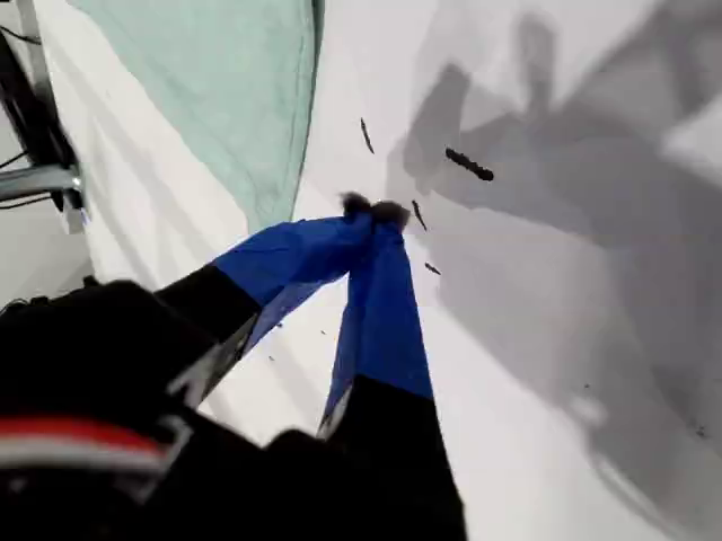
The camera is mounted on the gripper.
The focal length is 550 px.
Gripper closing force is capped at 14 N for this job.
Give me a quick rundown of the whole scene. A black gripper with blue fingers reaches over a white surface, its fingertips together around something dark. Several dark pieces lie nearby, and a pale green cloth sits at the top. Shadows fall across the right side, and some metal and dark hardware shows at the upper left.
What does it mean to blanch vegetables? Boil briefly, then chill in ice water.
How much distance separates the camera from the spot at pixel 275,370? ~13.3 in
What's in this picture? A gripper with blue-covered fingers is over a white surface scattered with dark bits, with a pale green cloth nearby.
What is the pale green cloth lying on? It's lying on the white surface.
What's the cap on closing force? 14 N
